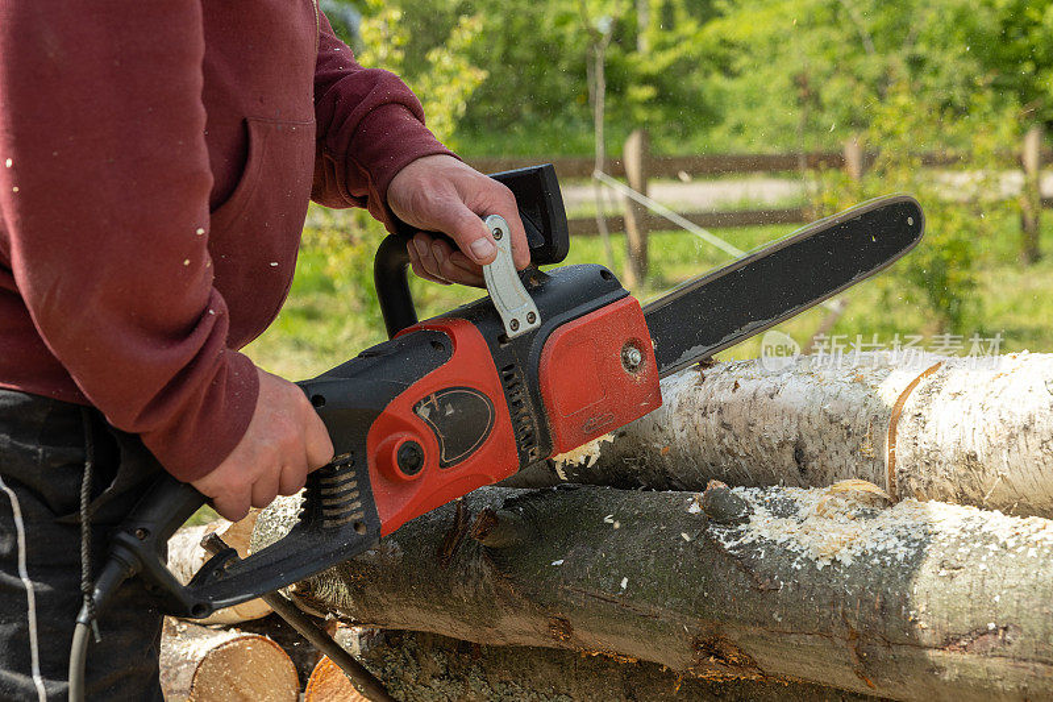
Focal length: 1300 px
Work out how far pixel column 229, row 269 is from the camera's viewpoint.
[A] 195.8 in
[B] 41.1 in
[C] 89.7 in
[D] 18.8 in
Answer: [B]
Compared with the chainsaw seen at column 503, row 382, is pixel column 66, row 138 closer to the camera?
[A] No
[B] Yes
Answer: [B]
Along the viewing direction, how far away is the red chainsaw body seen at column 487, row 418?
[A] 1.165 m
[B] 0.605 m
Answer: [A]
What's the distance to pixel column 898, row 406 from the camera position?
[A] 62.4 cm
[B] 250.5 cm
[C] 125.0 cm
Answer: [C]
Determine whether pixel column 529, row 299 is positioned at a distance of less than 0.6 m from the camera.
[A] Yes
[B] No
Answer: [B]
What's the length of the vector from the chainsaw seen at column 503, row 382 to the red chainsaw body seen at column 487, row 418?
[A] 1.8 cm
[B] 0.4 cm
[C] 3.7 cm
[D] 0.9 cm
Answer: [C]
